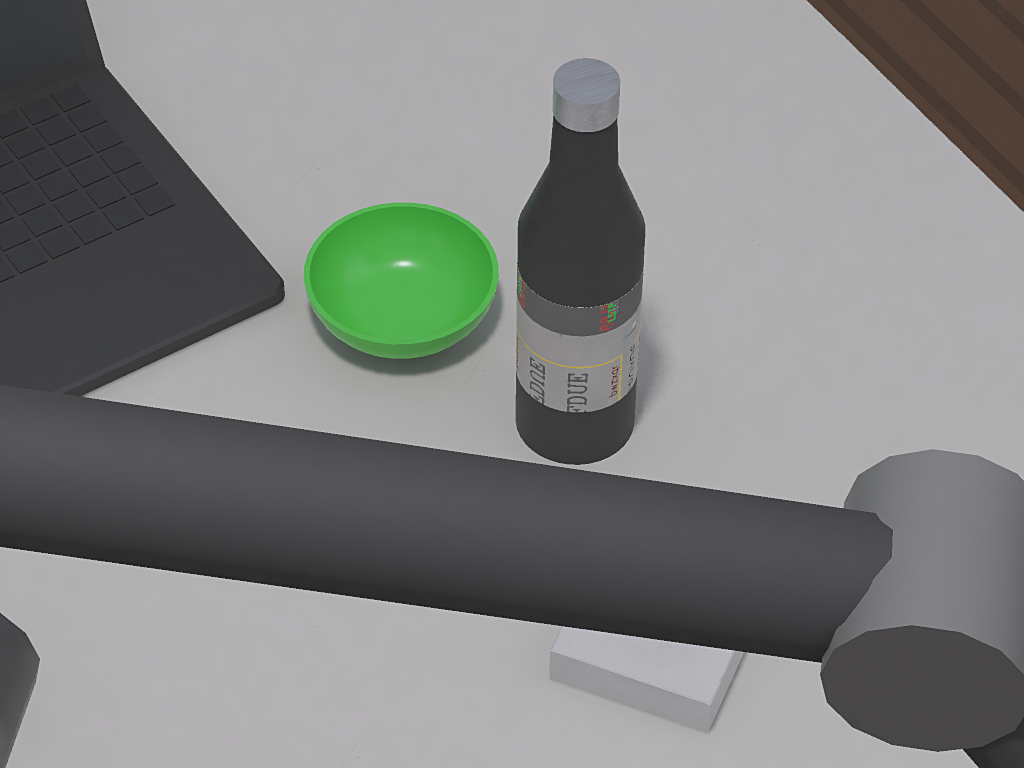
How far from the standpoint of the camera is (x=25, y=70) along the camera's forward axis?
1.614m

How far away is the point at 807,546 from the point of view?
3.362ft

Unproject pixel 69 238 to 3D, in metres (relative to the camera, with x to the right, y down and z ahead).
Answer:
(-0.232, -0.076, 1.548)

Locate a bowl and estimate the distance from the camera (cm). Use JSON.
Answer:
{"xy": [401, 279], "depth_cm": 154.2}

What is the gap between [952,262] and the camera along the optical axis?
1.558 m

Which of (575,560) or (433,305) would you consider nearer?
(575,560)

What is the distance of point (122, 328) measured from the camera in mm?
1507

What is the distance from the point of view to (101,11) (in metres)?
1.684

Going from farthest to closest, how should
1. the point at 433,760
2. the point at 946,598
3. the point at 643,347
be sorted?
the point at 643,347, the point at 433,760, the point at 946,598

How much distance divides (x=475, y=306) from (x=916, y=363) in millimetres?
228

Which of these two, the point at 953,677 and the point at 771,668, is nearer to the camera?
the point at 953,677

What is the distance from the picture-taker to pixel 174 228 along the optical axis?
1554mm

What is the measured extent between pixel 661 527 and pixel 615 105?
0.340m

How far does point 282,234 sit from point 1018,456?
40.4 cm

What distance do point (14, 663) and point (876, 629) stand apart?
0.337m

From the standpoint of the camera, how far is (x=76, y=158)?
5.206 ft

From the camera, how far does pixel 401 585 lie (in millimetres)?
1017

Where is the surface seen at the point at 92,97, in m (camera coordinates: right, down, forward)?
(-0.230, -0.157, 1.620)
